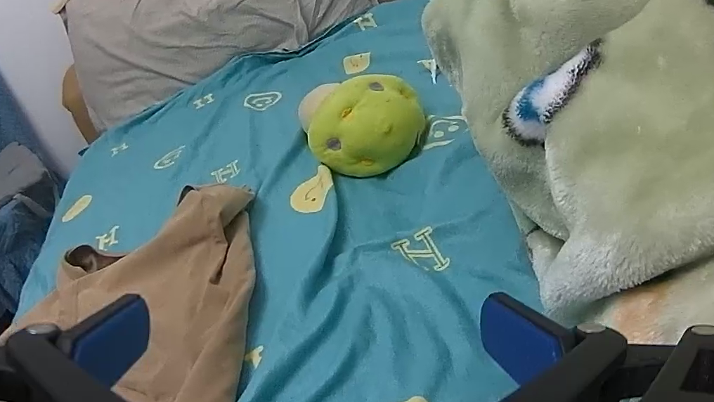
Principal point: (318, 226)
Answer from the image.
Operator: Tell me the x, y and z of the green plush toy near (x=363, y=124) as seen from the camera, in mm, with x right, y down, z forward.
Robot: [50, -58, 560]
